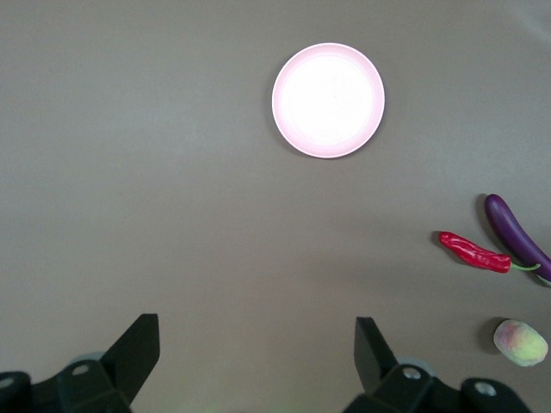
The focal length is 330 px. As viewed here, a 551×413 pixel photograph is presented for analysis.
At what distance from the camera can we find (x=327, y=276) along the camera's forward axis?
2.135 feet

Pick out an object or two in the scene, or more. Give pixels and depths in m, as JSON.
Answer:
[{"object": "pink plate", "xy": [327, 101], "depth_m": 0.605}]

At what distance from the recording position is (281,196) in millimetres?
636

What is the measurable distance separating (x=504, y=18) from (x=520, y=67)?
0.090 meters

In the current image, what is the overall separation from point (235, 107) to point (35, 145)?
0.397 m

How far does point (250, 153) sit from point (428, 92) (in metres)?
0.345

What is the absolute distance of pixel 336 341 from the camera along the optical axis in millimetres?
664

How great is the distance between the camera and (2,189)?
0.653 metres

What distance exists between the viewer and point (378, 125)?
0.600 metres

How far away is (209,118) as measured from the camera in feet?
2.048

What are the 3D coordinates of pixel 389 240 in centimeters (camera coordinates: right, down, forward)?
(21.4, 5.8, 63.9)

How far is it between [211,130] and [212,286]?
30.4 cm

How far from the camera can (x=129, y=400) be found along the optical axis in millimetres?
131

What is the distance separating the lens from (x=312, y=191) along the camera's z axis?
633 millimetres

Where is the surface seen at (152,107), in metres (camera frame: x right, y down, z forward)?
(-0.236, -0.194, 0.626)

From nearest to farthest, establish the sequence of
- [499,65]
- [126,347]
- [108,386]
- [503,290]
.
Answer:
[108,386], [126,347], [499,65], [503,290]

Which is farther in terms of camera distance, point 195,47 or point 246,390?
point 246,390

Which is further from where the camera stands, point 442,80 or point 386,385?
point 442,80
